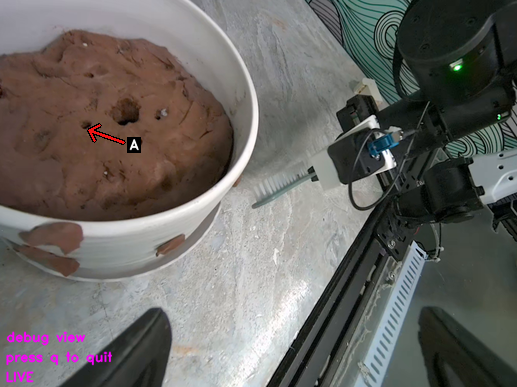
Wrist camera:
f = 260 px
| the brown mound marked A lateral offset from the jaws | Left 157 mm |
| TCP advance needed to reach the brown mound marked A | 128 mm |
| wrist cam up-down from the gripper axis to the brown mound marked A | Up 25 mm |
